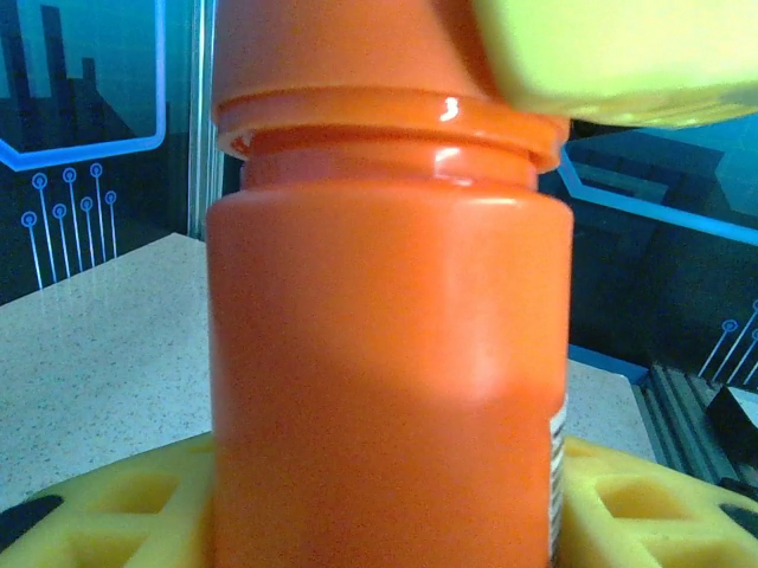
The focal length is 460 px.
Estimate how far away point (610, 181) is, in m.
0.584
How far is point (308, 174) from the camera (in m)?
0.048
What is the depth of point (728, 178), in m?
0.547
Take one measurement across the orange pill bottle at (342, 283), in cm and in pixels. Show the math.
Physical size ≈ 4.3 cm
Endpoints: (209, 283), (570, 283)
Size in the image = 570 - 209 = 361 px
